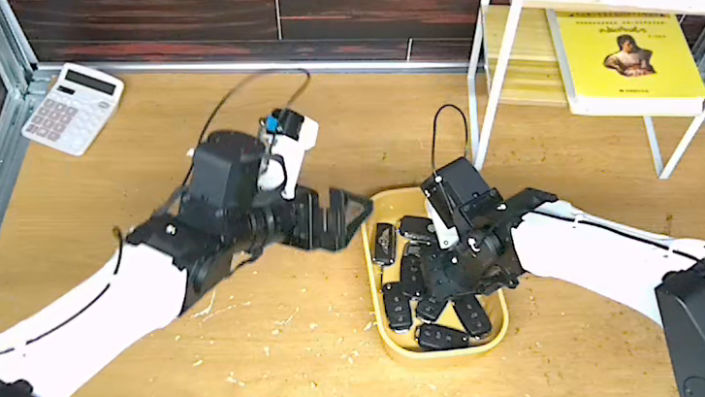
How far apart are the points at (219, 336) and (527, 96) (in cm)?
52.7
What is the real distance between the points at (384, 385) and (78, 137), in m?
0.608
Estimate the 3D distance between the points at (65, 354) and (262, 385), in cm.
44.6
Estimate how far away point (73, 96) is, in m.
1.166
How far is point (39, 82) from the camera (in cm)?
125.8
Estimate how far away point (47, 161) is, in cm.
112.3
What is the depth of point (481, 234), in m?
0.706
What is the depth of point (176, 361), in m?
0.912
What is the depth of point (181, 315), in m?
0.622
